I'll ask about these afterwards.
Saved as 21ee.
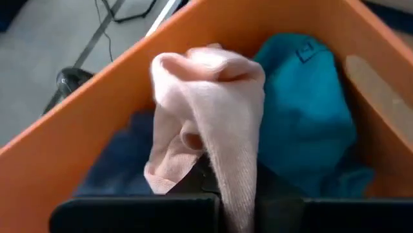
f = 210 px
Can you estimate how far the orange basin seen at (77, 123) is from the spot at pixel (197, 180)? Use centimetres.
7.3 cm.
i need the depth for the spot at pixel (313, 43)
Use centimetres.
9.8 cm.
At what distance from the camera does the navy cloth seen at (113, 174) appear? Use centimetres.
12.3 cm.
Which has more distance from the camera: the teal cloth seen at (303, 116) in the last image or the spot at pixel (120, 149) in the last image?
The spot at pixel (120, 149) in the last image.
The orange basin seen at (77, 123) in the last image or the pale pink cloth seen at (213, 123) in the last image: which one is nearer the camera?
The pale pink cloth.
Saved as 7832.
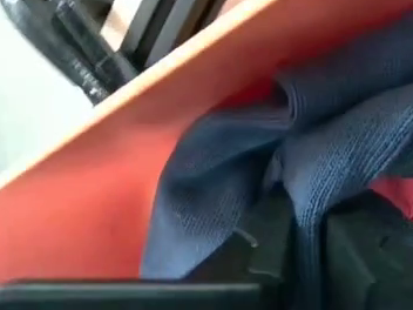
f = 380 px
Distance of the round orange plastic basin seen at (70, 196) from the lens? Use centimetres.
12.5 cm.
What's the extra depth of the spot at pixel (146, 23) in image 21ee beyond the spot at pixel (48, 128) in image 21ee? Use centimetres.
121.3 cm.
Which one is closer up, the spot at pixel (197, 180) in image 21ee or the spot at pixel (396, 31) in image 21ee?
The spot at pixel (197, 180) in image 21ee.
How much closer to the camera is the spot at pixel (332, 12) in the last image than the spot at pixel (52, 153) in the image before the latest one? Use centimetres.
3.5 cm.
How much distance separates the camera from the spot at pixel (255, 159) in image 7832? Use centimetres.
10.3 cm.
